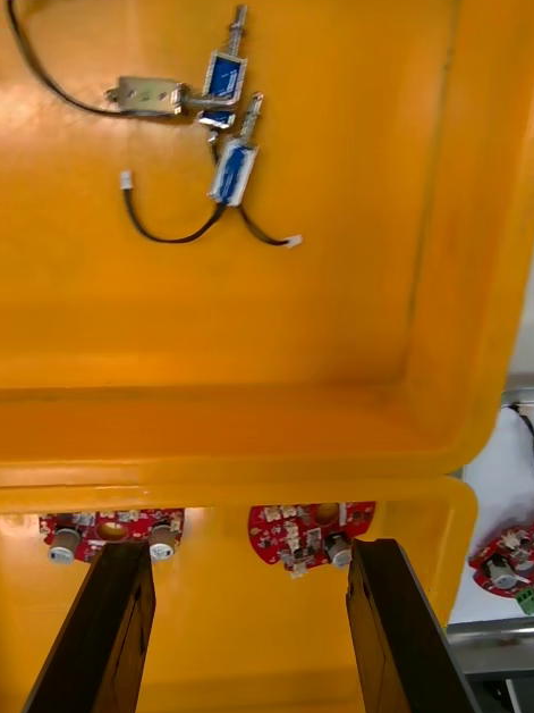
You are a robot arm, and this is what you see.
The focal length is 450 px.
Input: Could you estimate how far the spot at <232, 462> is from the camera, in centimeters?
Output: About 21.3 centimeters from the camera.
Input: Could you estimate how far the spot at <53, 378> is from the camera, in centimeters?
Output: About 25.6 centimeters from the camera.
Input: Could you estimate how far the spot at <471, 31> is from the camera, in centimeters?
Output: About 20.1 centimeters from the camera.
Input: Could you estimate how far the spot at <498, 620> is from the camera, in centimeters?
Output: About 37.5 centimeters from the camera.
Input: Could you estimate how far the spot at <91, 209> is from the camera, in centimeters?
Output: About 22.3 centimeters from the camera.
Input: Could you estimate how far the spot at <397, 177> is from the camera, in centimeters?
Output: About 23.3 centimeters from the camera.
